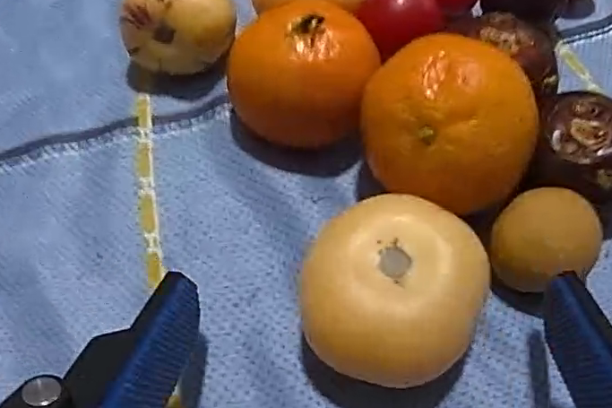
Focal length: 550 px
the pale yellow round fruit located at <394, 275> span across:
0.038 m
